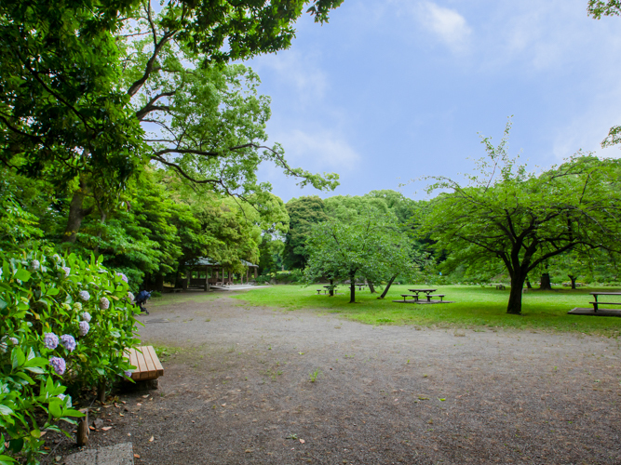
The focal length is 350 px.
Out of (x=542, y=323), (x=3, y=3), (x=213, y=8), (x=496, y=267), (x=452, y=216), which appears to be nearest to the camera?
(x=3, y=3)

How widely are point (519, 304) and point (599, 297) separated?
29.7ft

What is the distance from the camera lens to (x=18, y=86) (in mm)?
3215

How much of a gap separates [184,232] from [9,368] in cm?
1926

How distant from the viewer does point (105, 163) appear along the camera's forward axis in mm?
2977

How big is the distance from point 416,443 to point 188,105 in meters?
9.68

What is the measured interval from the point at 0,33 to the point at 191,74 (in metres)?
7.31

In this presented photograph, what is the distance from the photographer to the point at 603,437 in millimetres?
2975

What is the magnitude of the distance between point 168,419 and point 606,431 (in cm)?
381

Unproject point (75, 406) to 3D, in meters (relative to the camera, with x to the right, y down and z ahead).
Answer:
(-2.26, 1.68, 3.19)

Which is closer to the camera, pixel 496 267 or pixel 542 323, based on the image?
pixel 542 323

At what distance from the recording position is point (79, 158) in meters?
3.68

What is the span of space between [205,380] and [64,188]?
2.83 m

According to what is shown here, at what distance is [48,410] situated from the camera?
5.15 feet

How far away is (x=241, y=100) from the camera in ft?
34.9

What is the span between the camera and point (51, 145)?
3.27 m

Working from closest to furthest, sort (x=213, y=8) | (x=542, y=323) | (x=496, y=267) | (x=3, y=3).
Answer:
(x=3, y=3)
(x=213, y=8)
(x=542, y=323)
(x=496, y=267)

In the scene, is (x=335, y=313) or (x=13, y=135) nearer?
(x=13, y=135)

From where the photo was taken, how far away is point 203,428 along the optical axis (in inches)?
117

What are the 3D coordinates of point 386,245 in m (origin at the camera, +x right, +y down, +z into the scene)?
(3.05, 0.51, 14.18)

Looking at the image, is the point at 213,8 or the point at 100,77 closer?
the point at 100,77

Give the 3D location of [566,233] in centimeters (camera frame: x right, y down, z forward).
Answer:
(767, 4, 1091)

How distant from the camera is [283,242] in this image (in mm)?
42993
